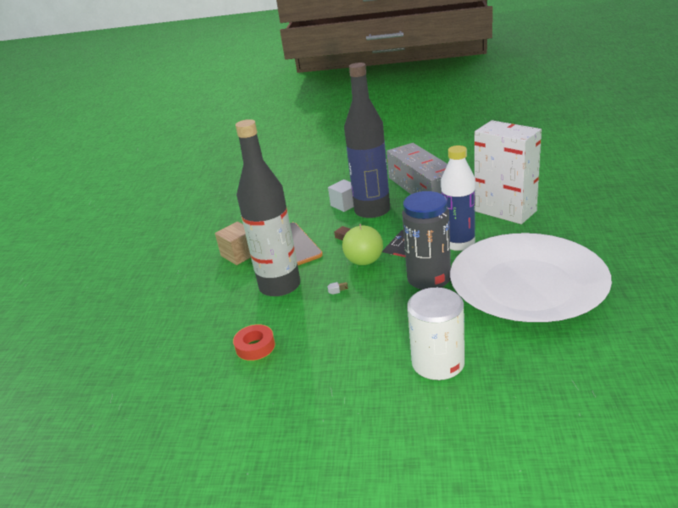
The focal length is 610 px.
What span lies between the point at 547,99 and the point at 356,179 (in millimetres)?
771

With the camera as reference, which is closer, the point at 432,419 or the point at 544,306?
the point at 432,419

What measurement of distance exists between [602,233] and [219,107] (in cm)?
131.3

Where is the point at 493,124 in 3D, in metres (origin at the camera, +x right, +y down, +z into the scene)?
(0.290, -0.244, 1.146)

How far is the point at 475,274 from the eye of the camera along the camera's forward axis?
1026mm

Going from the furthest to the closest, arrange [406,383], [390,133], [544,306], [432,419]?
1. [390,133]
2. [544,306]
3. [406,383]
4. [432,419]

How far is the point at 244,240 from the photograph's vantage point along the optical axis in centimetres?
115.0

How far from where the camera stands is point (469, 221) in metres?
1.080

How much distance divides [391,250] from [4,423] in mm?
681

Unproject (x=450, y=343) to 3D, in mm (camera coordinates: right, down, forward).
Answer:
(147, 118, 806)

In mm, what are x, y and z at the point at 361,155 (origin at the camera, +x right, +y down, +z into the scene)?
(43, -190, 1175)

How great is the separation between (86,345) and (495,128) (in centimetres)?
81.1

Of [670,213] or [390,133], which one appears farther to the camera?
[390,133]

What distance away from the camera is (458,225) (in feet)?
3.546

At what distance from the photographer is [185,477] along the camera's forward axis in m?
0.758

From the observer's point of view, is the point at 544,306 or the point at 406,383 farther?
the point at 544,306

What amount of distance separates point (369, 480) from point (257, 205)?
451 millimetres

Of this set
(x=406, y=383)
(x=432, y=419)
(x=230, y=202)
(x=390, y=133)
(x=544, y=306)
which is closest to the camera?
(x=432, y=419)

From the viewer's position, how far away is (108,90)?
2.323 meters

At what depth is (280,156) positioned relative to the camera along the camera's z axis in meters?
1.579

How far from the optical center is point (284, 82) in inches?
83.73

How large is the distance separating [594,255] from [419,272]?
0.289 meters

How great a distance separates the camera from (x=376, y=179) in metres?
1.204
